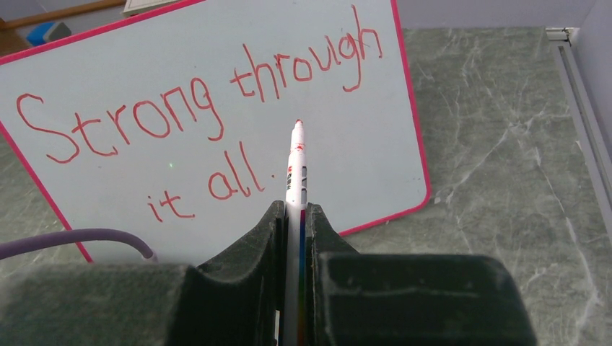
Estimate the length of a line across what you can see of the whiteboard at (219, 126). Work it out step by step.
True size ≈ 41.9 cm
Edges: (25, 166), (411, 87)
Apparent size = √((411 − 25)² + (166 − 87)²) = 394 px
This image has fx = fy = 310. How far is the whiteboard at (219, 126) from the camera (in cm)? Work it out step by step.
Distance from the camera = focal length × true size ÷ apparent size = 310 × 41.9 ÷ 394 = 33.0 cm
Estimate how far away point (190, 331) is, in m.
0.04
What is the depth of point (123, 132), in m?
0.33
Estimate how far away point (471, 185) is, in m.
0.43
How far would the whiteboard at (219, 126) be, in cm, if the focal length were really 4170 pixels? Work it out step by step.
Distance from the camera = focal length × true size ÷ apparent size = 4170 × 41.9 ÷ 394 = 443.5 cm
